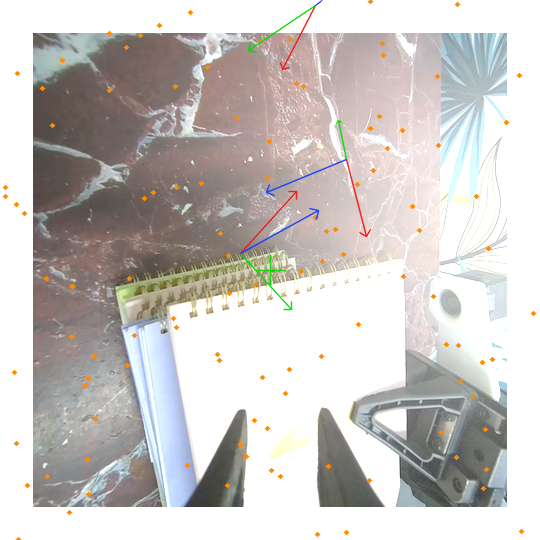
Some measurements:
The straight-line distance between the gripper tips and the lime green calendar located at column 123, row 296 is 15 cm.
